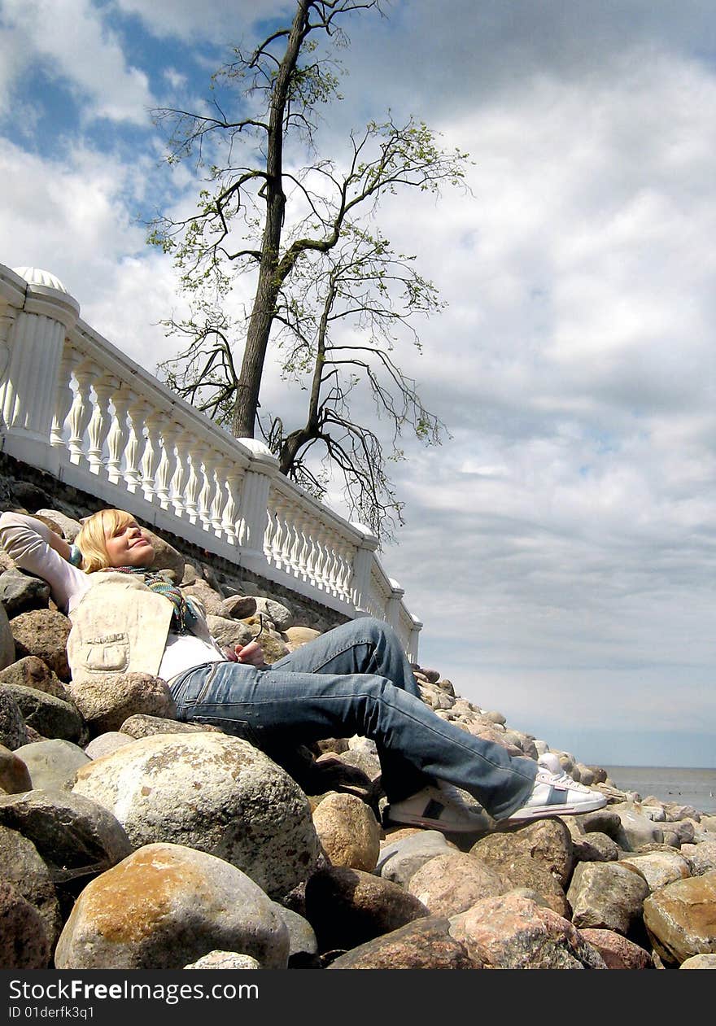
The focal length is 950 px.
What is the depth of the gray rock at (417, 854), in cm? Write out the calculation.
Opposite edges: (378, 875), (440, 833)
Actual span ≈ 24.9 cm
Apparent span = sqrt((440 - 378)^2 + (875 - 833)^2) = 75 px
Depth = focal length * actual span / apparent span = 950 * 24.9 / 75 = 315.4 cm
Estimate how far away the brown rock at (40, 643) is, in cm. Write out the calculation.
Opposite edges: (59, 611), (59, 679)
Actual span ≈ 26.5 cm
Apparent span = 679 - 611 = 68 px
Depth = focal length * actual span / apparent span = 950 * 26.5 / 68 = 370.2 cm
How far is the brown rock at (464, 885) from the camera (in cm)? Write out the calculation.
Opposite edges: (407, 884), (509, 887)
Actual span ≈ 30.7 cm
Apparent span = sqrt((509 - 407)^2 + (887 - 884)^2) = 102 px
Depth = focal length * actual span / apparent span = 950 * 30.7 / 102 = 285.9 cm
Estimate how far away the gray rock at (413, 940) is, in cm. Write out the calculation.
Opposite edges: (327, 967), (482, 967)
Actual span ≈ 33.6 cm
Apparent span = 482 - 327 = 155 px
Depth = focal length * actual span / apparent span = 950 * 33.6 / 155 = 205.9 cm
